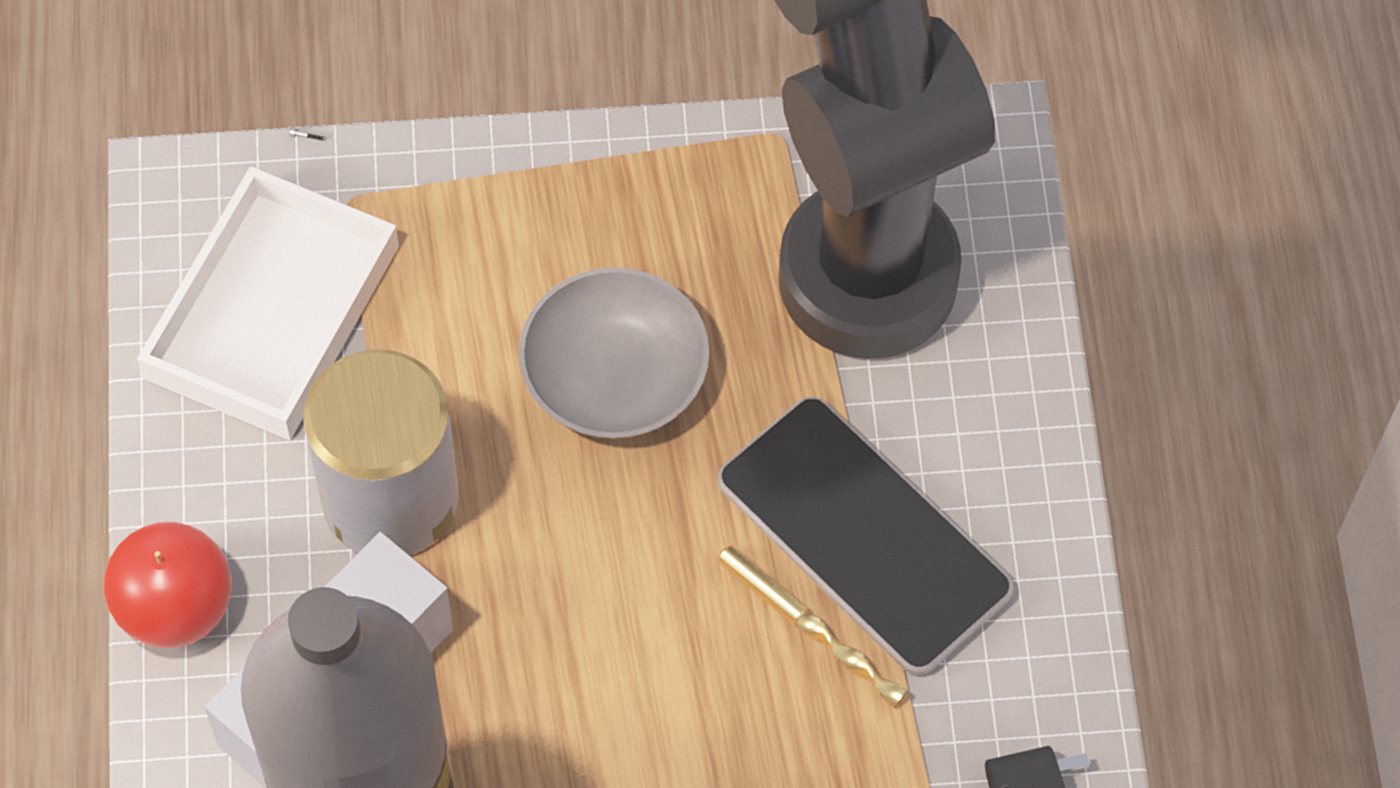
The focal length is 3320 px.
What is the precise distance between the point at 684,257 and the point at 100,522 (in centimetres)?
87.7

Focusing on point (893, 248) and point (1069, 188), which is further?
point (1069, 188)

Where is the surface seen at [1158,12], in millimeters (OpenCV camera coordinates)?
(388, -323, 2806)

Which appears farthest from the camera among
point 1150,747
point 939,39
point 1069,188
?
point 1069,188

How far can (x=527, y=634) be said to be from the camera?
1759mm

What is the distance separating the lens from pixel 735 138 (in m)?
1.90

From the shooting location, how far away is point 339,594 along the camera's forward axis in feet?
4.70

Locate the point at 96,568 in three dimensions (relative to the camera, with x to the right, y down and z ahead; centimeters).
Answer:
(-46.7, 13.5, 256.9)

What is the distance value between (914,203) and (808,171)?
0.06 m

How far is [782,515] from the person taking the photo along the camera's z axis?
178.2 centimetres

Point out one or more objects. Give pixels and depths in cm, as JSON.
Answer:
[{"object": "can", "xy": [382, 450], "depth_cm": 168.4}, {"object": "bowl", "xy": [613, 352], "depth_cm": 182.9}]

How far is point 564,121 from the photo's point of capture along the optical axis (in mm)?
1902

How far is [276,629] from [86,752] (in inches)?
42.01

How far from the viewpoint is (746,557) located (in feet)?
5.81

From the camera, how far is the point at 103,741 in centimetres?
250.7

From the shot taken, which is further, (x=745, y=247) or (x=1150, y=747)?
(x=1150, y=747)

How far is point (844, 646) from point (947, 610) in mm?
59

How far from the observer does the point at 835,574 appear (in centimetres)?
176.7
